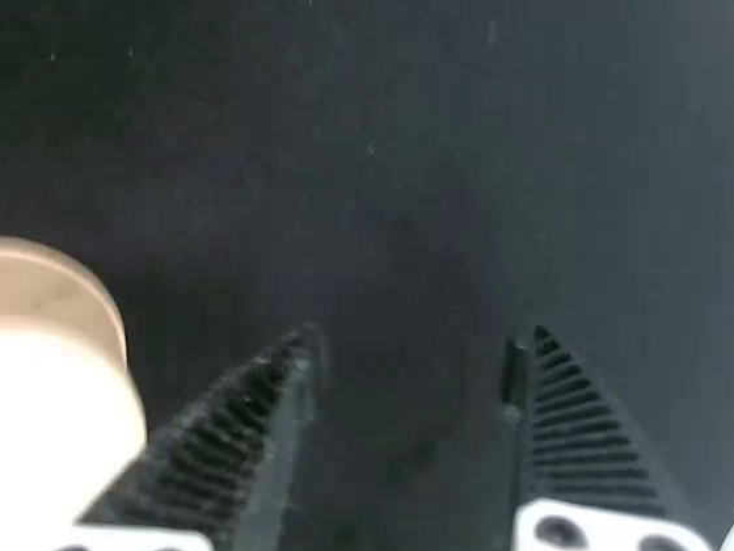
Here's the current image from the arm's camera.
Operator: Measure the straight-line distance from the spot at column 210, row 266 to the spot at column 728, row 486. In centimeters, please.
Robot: ~38.5 centimeters.
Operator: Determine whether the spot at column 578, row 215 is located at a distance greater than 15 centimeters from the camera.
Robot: Yes.
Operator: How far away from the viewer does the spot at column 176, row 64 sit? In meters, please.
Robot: ~0.206 meters.
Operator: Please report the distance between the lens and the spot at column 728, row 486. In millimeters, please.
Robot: ~407 millimeters.
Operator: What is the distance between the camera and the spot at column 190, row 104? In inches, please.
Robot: ~8.2 inches.
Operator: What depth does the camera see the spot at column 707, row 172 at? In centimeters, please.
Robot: ~36.4 centimeters.
